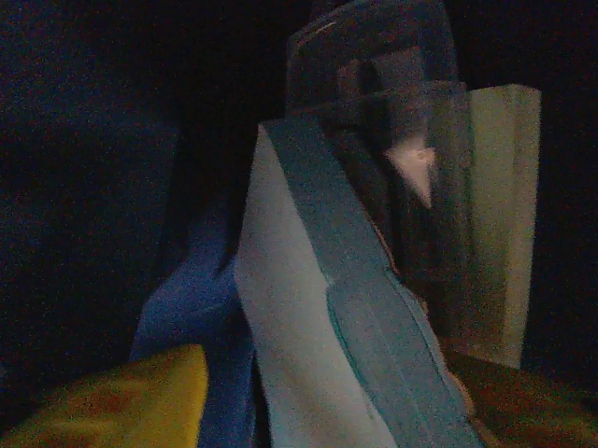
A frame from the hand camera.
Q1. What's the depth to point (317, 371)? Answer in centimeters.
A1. 7.4cm

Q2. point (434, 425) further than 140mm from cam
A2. no

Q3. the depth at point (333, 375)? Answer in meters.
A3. 0.070m

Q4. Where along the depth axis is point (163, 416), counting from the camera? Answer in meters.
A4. 0.068m

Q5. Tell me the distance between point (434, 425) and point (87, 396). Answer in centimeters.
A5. 6.3cm

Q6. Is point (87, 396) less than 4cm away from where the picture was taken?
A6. no

